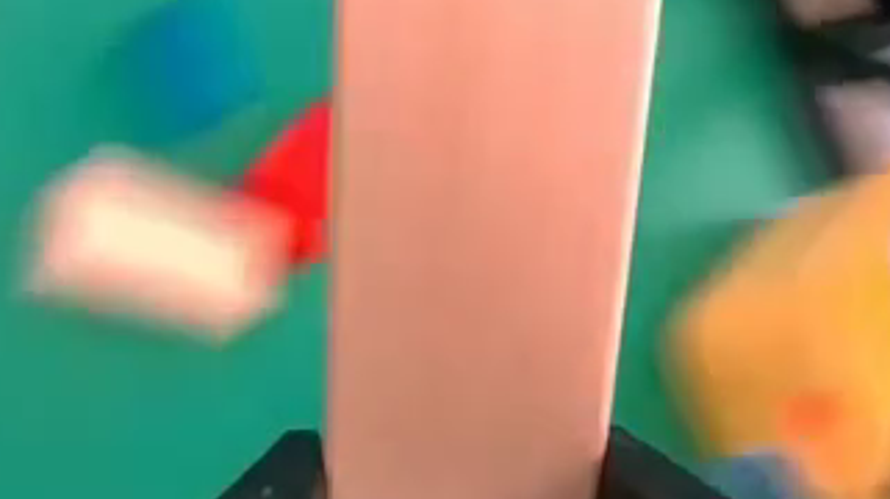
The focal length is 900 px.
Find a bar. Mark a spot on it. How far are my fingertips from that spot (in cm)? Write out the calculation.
Where the fingertips would meet: at (445, 485), depth: about 11.0 cm
Bar: at (494, 151), depth: about 8.7 cm
Ahead = object depth - fingertip depth = 8.7 - 11.0 = -2.3 cm
Right of the fingertips: about 0.3 cm
Down from the fingertips: about -3.6 cm
Distance = sqrt(ahead^2 + right^2 + down^2) = sqrt((-2.3)^2 + 0.3^2 + (-3.6)^2) = 4.3 cm
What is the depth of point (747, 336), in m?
0.39
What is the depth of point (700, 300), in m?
0.42
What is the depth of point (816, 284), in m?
0.37
